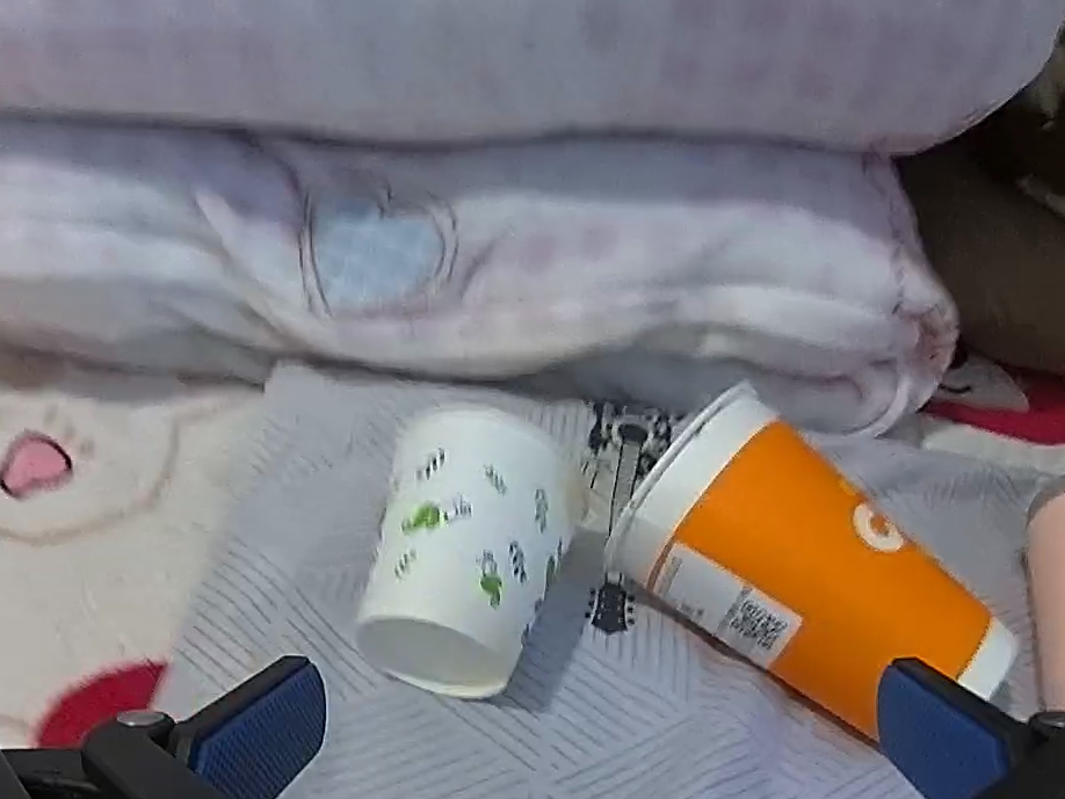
If a strip of tape covers one side edge of the picture far enough to hide the orange paper cup at column 739, row 529 but not the leaf-print cup at column 480, row 514, which edge is it on: right or left?
Right
Would the orange paper cup at column 739, row 529 be right of centre in a horizontally flipped copy of this image?
No
